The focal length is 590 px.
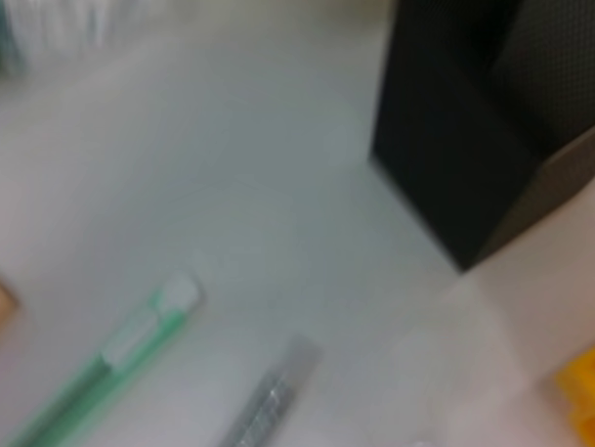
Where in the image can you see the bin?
(587,397)

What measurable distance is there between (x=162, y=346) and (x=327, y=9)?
0.18 meters

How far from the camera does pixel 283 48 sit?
0.978 feet

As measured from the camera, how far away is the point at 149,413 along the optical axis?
249 mm

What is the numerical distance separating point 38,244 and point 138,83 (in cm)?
9.1

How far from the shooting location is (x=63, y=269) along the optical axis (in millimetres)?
273

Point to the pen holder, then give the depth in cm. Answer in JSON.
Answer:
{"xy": [497, 113], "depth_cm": 17.3}

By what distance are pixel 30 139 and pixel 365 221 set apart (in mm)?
168

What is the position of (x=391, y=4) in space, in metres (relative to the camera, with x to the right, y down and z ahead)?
(0.048, -0.113, 0.306)

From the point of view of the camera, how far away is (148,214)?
279mm

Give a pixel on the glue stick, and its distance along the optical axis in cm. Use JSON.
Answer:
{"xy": [263, 407], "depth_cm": 24.5}

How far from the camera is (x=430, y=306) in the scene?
0.26m

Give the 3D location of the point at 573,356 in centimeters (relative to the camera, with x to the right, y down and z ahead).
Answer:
(11.5, 5.5, 24.8)

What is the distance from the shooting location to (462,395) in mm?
244

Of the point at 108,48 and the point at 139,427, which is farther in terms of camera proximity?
the point at 108,48

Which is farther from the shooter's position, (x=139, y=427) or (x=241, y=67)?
(x=241, y=67)

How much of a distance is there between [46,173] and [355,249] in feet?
0.50

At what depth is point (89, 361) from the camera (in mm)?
256

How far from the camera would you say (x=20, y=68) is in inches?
11.96

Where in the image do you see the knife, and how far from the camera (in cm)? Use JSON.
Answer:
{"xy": [106, 368], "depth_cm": 25.4}
